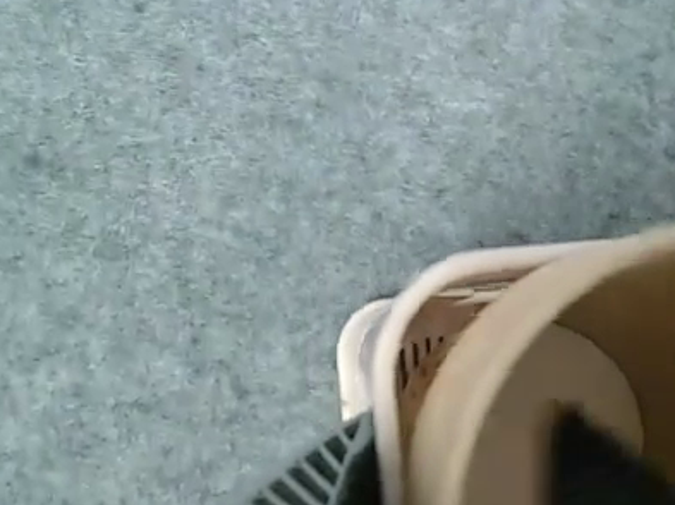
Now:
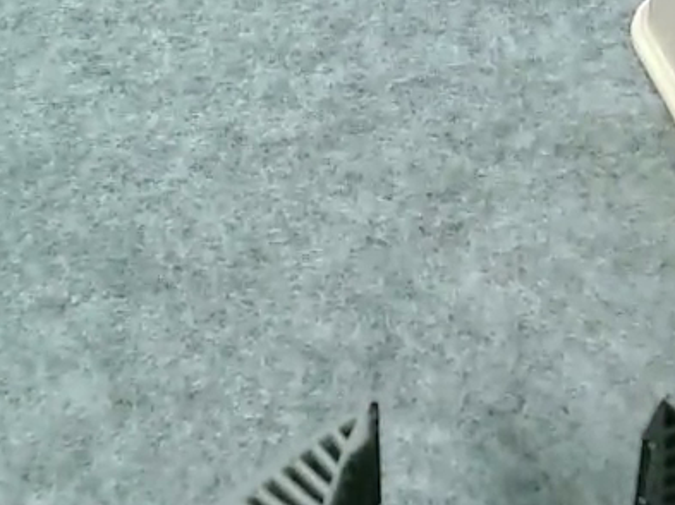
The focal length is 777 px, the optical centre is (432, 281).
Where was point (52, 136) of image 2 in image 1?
out of view
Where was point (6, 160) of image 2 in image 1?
out of view
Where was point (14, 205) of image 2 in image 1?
out of view
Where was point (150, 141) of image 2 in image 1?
out of view
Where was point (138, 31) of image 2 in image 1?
out of view
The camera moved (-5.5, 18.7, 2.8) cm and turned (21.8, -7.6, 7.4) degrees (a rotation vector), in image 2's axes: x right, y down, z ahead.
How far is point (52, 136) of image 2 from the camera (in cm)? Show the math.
Same point in image 1: out of view, so can't triangulate
Depth ~ 20.1 cm
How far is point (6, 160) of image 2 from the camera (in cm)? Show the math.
Same point in image 1: out of view, so can't triangulate
Depth ~ 20.0 cm
